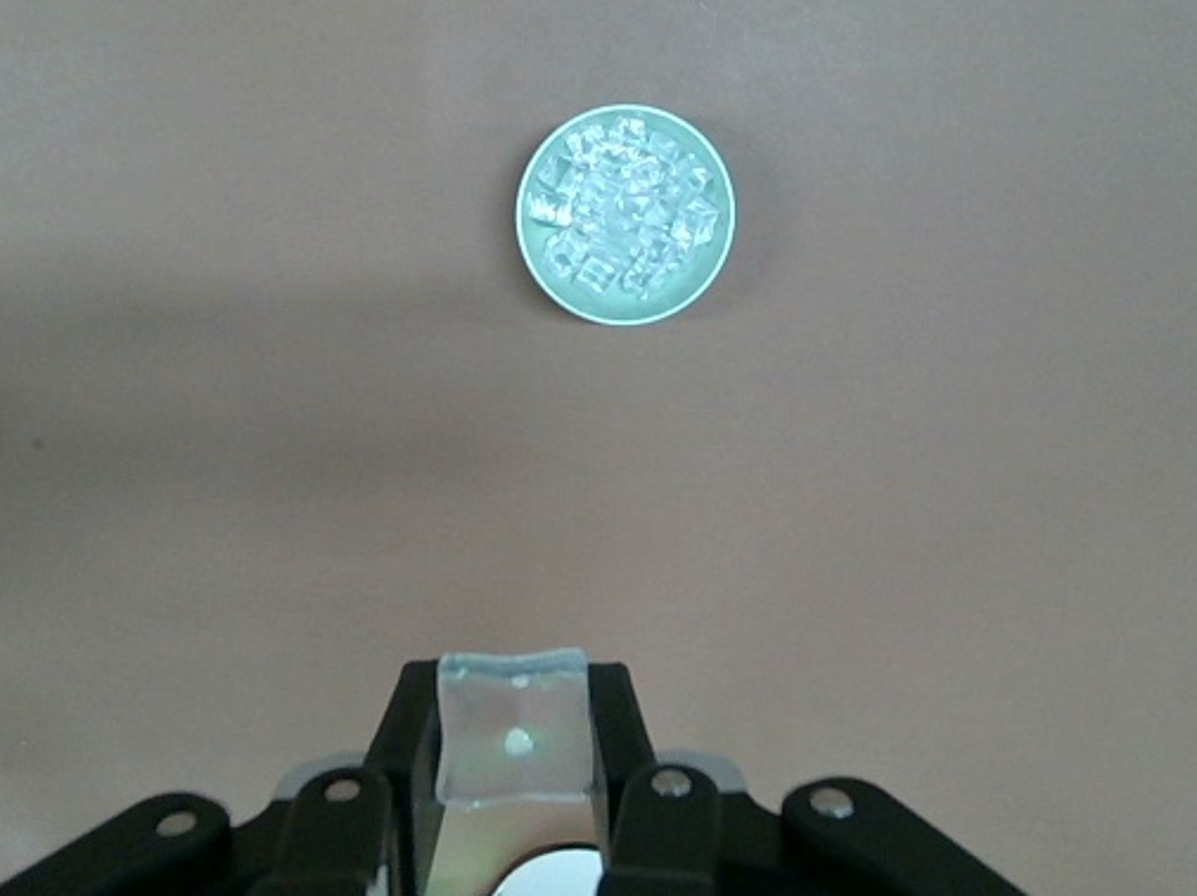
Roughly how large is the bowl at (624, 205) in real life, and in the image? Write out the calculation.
Real size: about 13.6 cm
Opposite edges: (625, 105), (625, 323)
Size in the image = 323 - 105 = 218 px
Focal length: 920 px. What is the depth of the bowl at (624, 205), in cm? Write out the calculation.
Depth = focal length * real size / size in the image = 920 * 13.6 / 218 = 57.4 cm
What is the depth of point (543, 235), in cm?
58.4
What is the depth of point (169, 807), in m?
0.108
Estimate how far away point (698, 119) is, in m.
0.601
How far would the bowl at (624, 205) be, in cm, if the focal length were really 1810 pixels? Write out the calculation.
Depth = focal length * real size / size in the image = 1810 * 13.6 / 218 = 112.9 cm
